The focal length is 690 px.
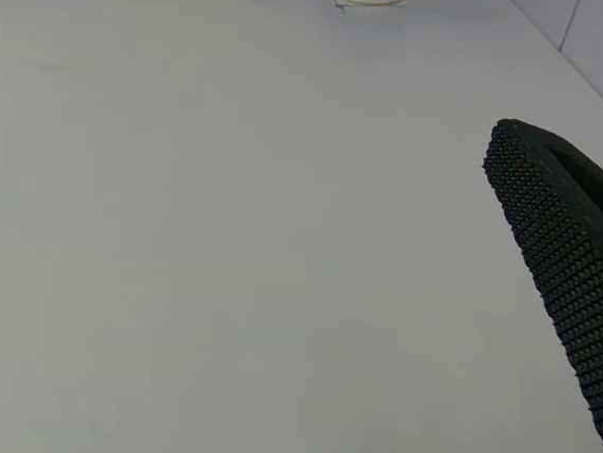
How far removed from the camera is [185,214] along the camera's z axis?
318mm

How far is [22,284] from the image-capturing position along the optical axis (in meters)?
0.274

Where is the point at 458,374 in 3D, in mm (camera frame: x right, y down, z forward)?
(55, 54, 270)

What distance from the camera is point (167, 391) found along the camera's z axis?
0.247 m

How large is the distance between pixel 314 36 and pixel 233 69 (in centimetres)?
7.2

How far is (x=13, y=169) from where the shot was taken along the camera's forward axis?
0.329 meters

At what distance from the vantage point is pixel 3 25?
1.447 feet

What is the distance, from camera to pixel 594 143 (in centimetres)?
39.7

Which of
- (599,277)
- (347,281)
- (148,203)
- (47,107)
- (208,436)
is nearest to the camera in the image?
(599,277)

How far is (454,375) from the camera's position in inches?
10.62

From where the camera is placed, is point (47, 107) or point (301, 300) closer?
point (301, 300)

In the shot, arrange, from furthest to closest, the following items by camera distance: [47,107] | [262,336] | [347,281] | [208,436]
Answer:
1. [47,107]
2. [347,281]
3. [262,336]
4. [208,436]

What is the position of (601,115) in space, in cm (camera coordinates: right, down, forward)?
(16.7, -6.4, 42.0)

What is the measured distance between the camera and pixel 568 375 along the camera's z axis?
0.276 meters

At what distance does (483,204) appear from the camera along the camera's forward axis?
347 mm

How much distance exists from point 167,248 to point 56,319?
0.060 meters

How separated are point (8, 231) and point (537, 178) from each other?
0.247 metres

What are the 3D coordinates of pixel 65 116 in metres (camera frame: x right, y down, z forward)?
(-0.132, -0.062, 0.367)

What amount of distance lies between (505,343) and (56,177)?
0.214 meters

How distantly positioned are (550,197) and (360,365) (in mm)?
167

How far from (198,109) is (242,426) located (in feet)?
0.662

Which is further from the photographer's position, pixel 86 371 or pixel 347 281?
pixel 347 281

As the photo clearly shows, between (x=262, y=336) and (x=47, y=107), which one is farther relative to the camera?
(x=47, y=107)
